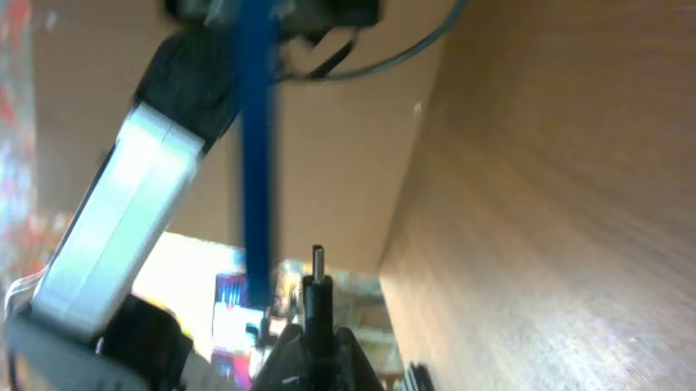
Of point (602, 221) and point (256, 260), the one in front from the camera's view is point (256, 260).
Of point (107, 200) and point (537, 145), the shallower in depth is point (107, 200).
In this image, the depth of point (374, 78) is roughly thirty-two inches.
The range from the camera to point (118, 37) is twenty-eight inches.
